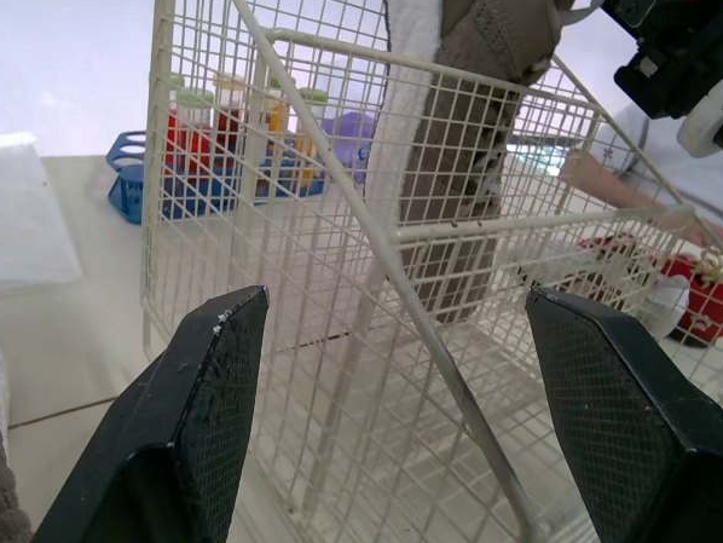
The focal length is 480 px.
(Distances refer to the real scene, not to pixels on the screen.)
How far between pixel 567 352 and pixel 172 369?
0.211ft

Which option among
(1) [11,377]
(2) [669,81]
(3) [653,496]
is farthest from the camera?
(1) [11,377]

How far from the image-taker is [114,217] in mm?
424

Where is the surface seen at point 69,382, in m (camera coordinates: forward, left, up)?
(0.266, 0.165, -0.063)

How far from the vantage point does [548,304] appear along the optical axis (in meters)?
0.092

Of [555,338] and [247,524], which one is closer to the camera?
[555,338]

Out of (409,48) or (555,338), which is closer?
(555,338)

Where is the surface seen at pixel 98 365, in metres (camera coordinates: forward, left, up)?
(0.282, 0.157, -0.056)

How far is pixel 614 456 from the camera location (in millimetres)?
69

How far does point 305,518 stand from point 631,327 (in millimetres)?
174

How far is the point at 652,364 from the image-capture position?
0.067 meters

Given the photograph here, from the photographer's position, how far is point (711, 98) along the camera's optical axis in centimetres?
17.2

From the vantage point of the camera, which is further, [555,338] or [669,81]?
[669,81]

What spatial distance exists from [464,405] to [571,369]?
0.105 ft

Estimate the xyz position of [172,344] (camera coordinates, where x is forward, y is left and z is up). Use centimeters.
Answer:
(7.0, 2.8, -1.1)

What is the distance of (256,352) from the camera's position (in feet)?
0.298

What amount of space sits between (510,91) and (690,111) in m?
0.080

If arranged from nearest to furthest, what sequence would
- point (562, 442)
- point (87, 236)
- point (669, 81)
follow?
1. point (562, 442)
2. point (669, 81)
3. point (87, 236)

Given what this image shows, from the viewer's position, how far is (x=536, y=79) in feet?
0.762

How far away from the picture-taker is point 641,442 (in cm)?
6.3

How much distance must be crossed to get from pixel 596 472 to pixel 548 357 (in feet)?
0.078

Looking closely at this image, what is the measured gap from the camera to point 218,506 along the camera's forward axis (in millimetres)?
68

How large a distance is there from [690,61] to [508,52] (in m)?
0.071
